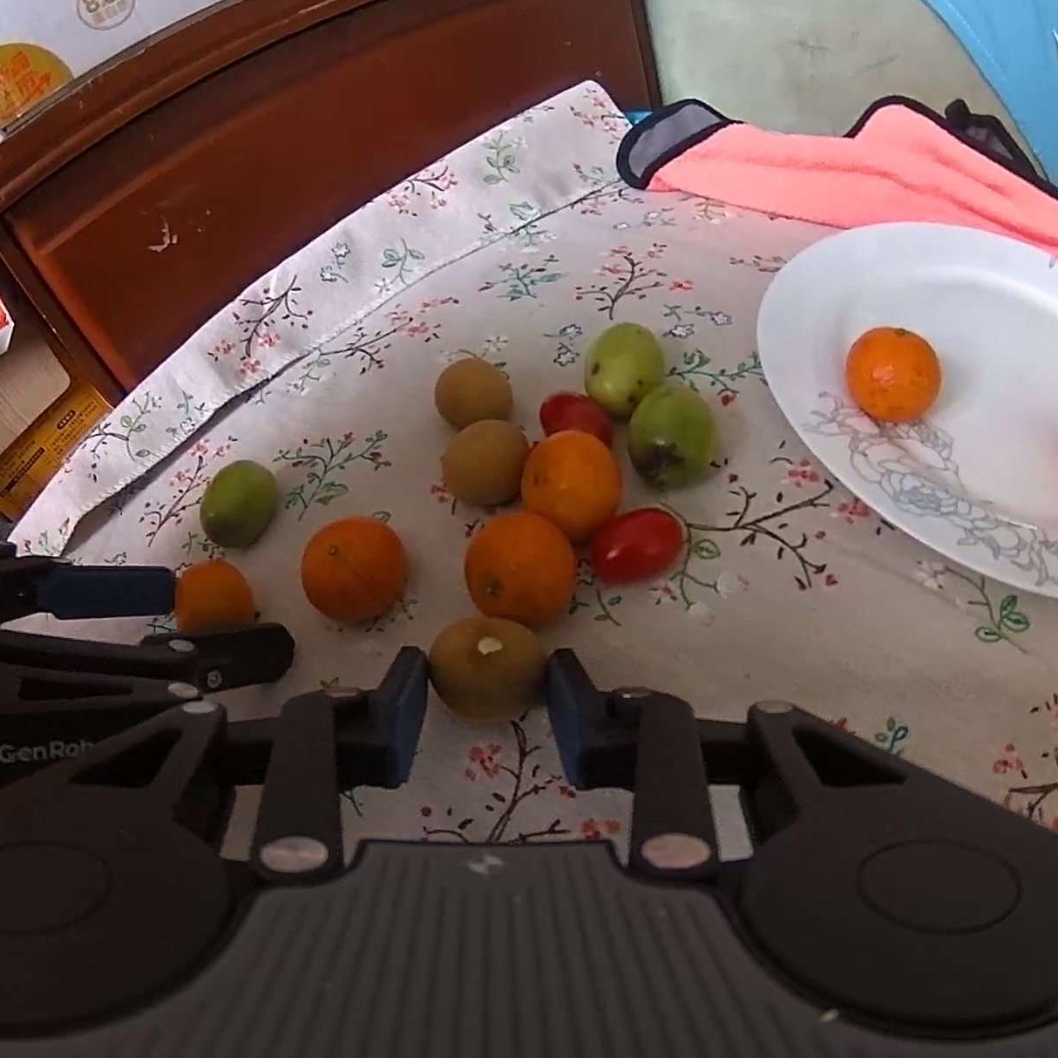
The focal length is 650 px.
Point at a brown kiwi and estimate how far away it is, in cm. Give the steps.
Location: (484, 662)
Endpoints: (482, 616), (496, 721)
Span in pixels = √((496 − 482)² + (721 − 616)²) = 106 px
Actual span ≈ 2.4 cm
Depth = focal length × actual span / span in pixels = 650 × 2.4 / 106 = 14.7 cm
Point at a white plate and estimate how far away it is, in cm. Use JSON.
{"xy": [983, 481], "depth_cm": 16.2}
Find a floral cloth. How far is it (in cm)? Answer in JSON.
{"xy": [514, 249], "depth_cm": 32.8}
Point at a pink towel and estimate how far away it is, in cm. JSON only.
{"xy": [901, 166], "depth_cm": 24.4}
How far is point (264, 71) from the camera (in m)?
0.27
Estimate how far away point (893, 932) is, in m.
0.04
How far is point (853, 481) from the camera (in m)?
0.17
